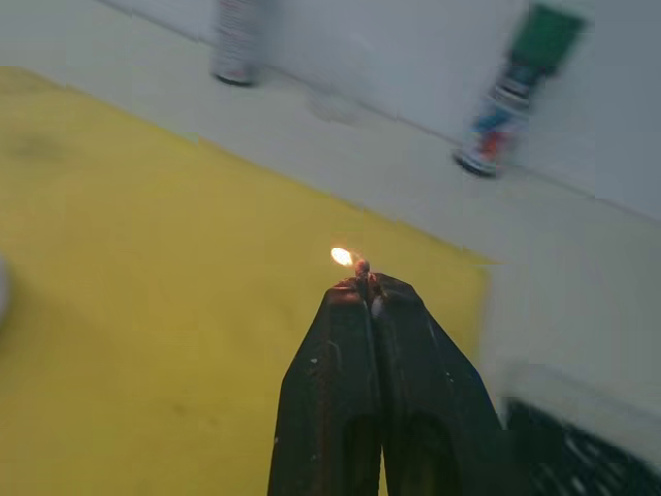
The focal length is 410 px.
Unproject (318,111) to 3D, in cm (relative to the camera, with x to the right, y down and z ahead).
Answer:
(-1.4, -18.2, 53.8)

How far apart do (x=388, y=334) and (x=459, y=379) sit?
1.3 cm

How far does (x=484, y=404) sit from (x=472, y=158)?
19.90 inches

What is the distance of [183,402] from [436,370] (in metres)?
0.191

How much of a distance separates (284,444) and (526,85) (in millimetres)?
489

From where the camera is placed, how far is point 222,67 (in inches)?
20.80

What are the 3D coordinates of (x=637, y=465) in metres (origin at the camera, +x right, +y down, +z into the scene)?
(0.187, 0.132, 0.240)

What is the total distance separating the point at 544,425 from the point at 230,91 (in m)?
0.487

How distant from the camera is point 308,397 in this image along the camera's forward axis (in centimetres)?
6.0

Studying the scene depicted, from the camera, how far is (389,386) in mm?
63

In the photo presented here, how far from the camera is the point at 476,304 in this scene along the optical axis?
1.079 ft

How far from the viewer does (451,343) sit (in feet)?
0.230

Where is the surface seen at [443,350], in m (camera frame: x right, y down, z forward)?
(0.019, 0.018, 0.068)

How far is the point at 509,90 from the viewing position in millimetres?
450

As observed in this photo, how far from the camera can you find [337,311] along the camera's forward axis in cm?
7.6

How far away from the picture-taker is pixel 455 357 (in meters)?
0.068

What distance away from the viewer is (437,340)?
2.76 inches

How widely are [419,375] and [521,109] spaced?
48.0 cm
